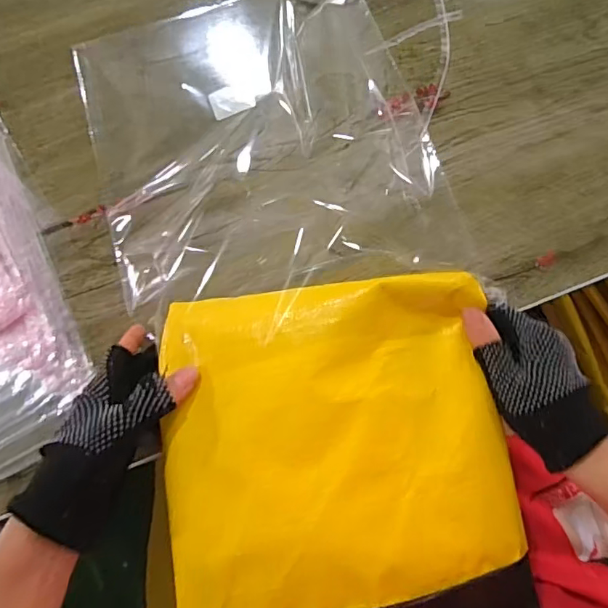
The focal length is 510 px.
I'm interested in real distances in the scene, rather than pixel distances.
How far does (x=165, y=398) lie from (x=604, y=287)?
2.077 ft

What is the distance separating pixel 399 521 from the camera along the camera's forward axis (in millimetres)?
344

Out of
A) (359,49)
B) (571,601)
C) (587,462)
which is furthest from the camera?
(359,49)

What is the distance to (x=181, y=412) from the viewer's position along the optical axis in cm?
37.5

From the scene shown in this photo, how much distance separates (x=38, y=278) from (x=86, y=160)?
0.376 ft

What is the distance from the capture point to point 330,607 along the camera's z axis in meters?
0.34

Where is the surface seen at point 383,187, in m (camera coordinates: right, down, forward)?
(0.073, -0.105, 0.449)

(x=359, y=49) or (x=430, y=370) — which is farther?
(x=359, y=49)

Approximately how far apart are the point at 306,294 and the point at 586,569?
0.32 metres

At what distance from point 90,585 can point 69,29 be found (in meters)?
0.81

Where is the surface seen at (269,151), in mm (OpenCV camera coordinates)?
(-31, -144, 474)

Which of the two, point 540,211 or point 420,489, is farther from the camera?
point 540,211

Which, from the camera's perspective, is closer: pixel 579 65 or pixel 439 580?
pixel 439 580

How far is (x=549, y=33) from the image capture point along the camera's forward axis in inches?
17.67

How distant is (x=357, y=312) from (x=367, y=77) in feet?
0.81

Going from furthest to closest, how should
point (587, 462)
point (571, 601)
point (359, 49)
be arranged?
point (359, 49) → point (571, 601) → point (587, 462)

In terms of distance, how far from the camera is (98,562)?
908 millimetres

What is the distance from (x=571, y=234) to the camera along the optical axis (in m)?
0.43

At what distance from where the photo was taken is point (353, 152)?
455mm

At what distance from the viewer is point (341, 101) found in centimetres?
46.5

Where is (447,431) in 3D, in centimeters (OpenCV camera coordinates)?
(9.9, 8.5, 35.7)

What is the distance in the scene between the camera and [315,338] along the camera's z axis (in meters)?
0.37

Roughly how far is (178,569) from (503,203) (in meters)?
0.36
